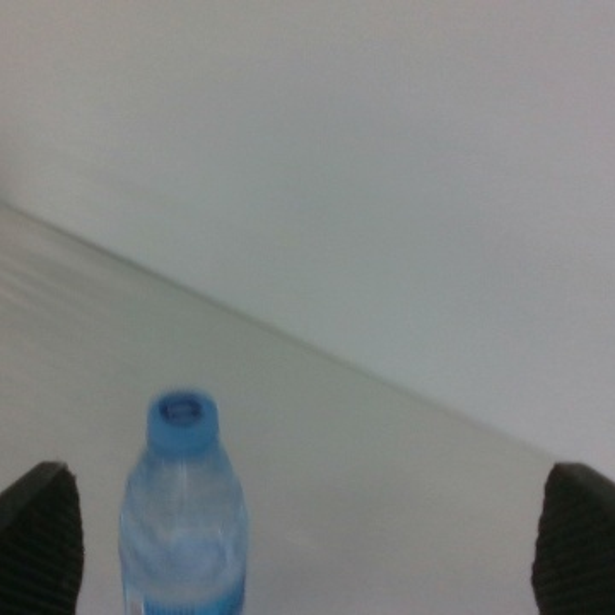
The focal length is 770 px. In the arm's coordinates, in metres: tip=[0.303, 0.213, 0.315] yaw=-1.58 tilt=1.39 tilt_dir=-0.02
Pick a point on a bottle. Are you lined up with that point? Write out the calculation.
Bottle: at (183, 509)
Spot straight below the gripper: below the picture
Offset right in the picture ~ -0.038 m
Offset up in the picture ~ 0.174 m
Picture right, in the arm's axes = (cos(yaw), sin(yaw)) = (cos(-1.58), sin(-1.58)) = (-0.009, -1.000)
Picture up, in the arm's axes = (-sin(yaw), cos(yaw)) = (1.000, -0.009)
Move = offset right * picture right + offset up * picture up = -0.038 * (-0.009, -1.000) + 0.174 * (1.000, -0.009) = (0.174, 0.036) m
Goal = tip + move = (0.303, 0.213) + (0.174, 0.036) = (0.477, 0.249) m
Distance to move = sqrt(0.174**2 + 0.036**2) = 0.178 m
Lined up (within 0.02 m)? 0.178 >= 0.02, so no
